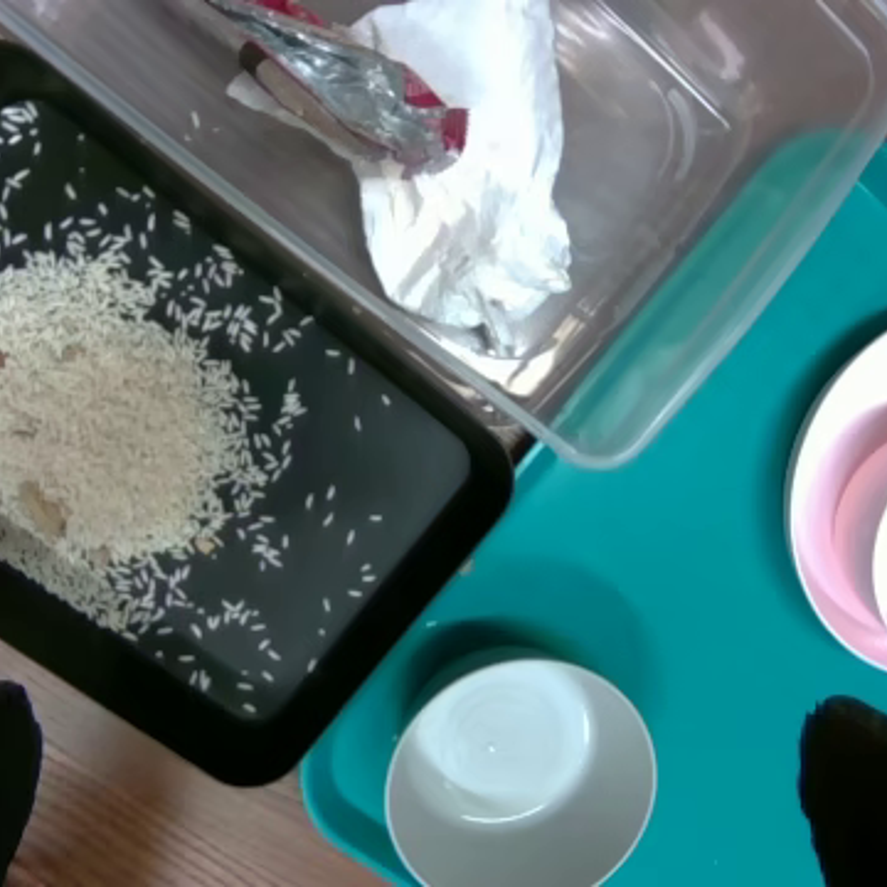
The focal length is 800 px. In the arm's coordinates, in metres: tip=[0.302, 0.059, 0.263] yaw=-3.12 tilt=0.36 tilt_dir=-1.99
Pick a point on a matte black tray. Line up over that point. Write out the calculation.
Matte black tray: at (385, 459)
Going straight down, the gripper lands at: (326, 444)
Offset right in the picture ≈ 0.026 m
Offset up in the picture ≈ -0.007 m
Picture right, in the arm's axes = (cos(yaw), sin(yaw)) = (cos(-3.12), sin(-3.12)) = (-1.000, -0.022)
Picture up, in the arm's axes = (-sin(yaw), cos(yaw)) = (0.022, -1.000)
Move = offset right × picture right + offset up × picture up = 0.026 × (-1.000, -0.022) + (-0.007) × (0.022, -1.000) = (-0.026, 0.006) m
Goal = tip + move = (0.302, 0.059) + (-0.026, 0.006) = (0.276, 0.065) m
Length of the move = √((-0.026)² + 0.006²) = 0.027 m
Lined up before moving (within 0.02 m)? 0.027 ≥ 0.02, so no
